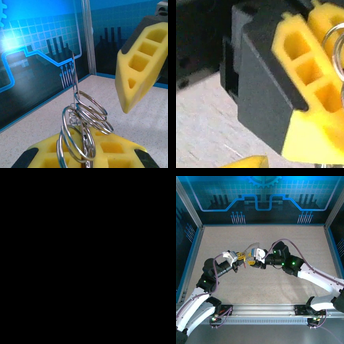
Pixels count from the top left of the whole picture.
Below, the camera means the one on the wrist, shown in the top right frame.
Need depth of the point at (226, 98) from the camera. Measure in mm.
517 millimetres
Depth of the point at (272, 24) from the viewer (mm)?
117 millimetres
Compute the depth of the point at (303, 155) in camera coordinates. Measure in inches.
4.7 inches
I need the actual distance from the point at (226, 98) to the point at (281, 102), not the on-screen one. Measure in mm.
411 millimetres
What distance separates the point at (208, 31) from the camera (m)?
0.129 metres
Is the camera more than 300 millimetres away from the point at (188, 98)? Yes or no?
Yes
